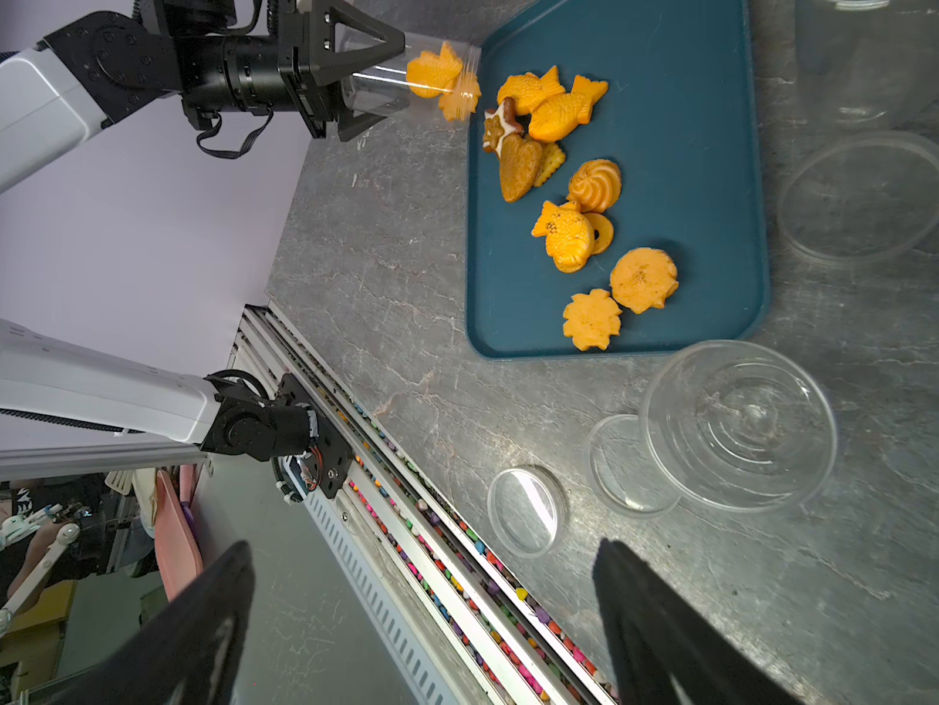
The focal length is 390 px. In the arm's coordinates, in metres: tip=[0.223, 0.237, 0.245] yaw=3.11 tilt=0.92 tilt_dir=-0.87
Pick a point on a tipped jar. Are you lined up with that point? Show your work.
Tipped jar: at (379, 84)
Spot straight below the gripper: (657, 471)
Gap right in the image ≈ -0.155 m
Gap up in the image ≈ 0.287 m
Image right, in the arm's axes = (cos(yaw), sin(yaw)) = (cos(3.11), sin(3.11)) = (-1.000, 0.032)
Image up, in the arm's axes = (-sin(yaw), cos(yaw)) = (-0.032, -1.000)
Move = gap right * image right + gap up * image up = -0.155 * (-1.000, 0.032) + 0.287 * (-0.032, -1.000) = (0.146, -0.292) m
New position = tip + move = (0.223, 0.237) + (0.146, -0.292) = (0.369, -0.055) m
Length of the move = sqrt(0.146^2 + (-0.292)^2) = 0.326 m
Lined up (within 0.02 m)? 0.326 >= 0.02, so no
